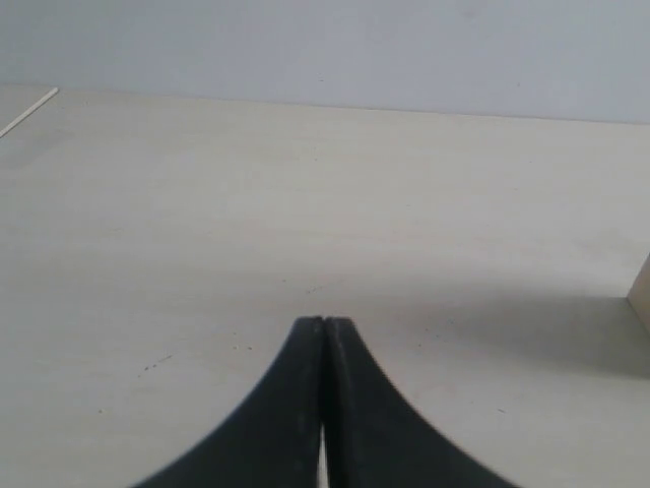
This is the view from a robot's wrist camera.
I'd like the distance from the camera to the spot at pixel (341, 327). 10.9 centimetres
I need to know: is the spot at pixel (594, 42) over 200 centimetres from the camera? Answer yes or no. no
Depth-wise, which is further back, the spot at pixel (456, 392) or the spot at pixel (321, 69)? the spot at pixel (321, 69)
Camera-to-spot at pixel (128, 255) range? 40.3 centimetres
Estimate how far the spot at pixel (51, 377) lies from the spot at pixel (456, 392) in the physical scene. 24.9 centimetres
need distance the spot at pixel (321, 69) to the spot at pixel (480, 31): 19.5 centimetres
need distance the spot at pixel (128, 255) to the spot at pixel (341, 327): 33.4 centimetres
